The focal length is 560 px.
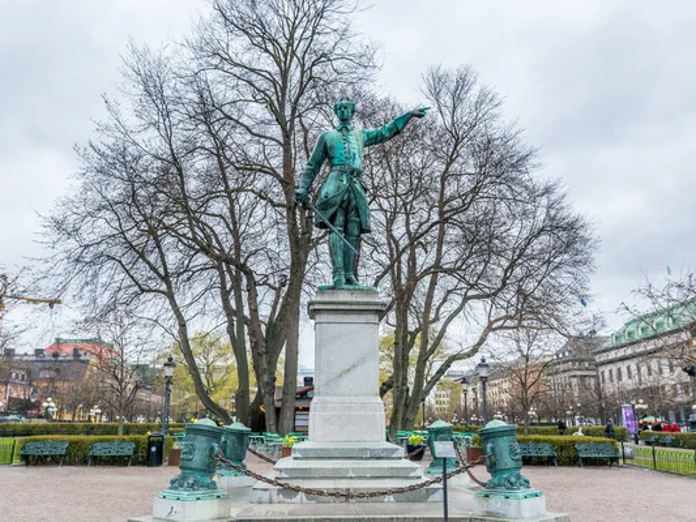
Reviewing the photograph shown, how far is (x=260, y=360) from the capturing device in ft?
68.3

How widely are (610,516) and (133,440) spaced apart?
17.7m

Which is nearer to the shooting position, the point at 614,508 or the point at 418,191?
the point at 614,508

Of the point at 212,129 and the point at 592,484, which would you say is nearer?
the point at 592,484

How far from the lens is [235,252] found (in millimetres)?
20548

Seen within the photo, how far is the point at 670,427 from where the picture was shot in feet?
149

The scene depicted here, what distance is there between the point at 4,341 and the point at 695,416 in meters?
50.7

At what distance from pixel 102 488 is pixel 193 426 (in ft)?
28.3

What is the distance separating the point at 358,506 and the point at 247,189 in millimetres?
14325

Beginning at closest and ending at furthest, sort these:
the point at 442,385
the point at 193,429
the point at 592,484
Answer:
the point at 193,429 < the point at 592,484 < the point at 442,385

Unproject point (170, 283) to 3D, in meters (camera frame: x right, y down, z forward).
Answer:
(-6.35, 0.81, 20.15)

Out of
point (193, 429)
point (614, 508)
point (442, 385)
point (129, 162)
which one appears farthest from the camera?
point (442, 385)

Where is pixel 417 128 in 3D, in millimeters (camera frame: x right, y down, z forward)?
(2828, -5419, 23072)

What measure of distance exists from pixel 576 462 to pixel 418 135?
14243 mm

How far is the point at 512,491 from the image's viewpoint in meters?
6.75

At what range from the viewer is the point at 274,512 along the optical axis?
6907 millimetres

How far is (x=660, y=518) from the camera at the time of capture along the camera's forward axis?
378 inches

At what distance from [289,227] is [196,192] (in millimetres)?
3947

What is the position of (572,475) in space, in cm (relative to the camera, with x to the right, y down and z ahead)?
(710, 679, 1787)

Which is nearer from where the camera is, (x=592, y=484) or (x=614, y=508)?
(x=614, y=508)

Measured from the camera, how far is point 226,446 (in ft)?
32.5

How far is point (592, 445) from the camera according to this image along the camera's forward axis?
2131 centimetres

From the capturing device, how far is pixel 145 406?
241 feet
